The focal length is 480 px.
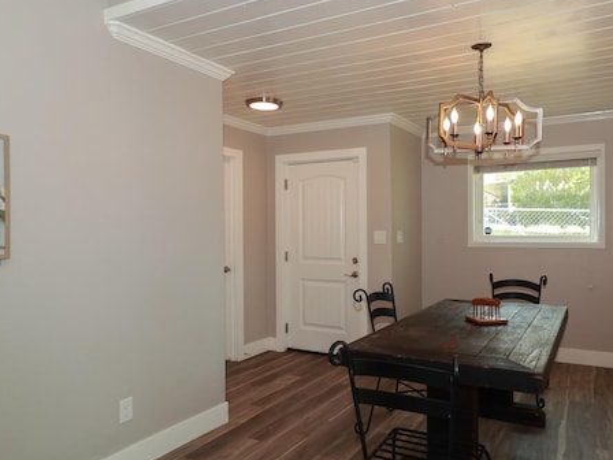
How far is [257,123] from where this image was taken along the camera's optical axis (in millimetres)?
4988

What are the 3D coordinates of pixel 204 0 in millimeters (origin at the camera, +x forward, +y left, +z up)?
(2339, 478, 1087)

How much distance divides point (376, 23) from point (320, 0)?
0.39 metres

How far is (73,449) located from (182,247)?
3.92ft

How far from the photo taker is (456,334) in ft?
8.03

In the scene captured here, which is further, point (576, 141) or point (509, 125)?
point (576, 141)

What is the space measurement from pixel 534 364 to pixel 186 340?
6.64ft

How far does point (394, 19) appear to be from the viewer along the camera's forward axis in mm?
2509

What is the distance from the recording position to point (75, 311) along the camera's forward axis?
241 centimetres

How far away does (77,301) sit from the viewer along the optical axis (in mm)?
2417

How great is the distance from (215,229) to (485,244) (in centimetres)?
295

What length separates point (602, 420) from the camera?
3085 mm

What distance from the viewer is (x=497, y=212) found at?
4.87 meters

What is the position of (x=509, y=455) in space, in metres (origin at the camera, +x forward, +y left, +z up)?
(2.68, -1.18, -1.31)

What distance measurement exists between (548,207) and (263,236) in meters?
2.93

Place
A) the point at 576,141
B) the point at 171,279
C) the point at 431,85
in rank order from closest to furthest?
the point at 171,279
the point at 431,85
the point at 576,141

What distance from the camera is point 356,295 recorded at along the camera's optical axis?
4.68m

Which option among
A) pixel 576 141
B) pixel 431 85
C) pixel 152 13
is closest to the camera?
pixel 152 13

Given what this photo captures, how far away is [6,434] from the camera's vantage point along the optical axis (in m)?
2.14

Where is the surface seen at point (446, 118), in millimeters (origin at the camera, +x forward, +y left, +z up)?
(2535, -757, 598)

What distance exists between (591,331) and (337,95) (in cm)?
323

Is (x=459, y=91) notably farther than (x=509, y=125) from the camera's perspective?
Yes

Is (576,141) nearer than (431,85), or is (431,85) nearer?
(431,85)
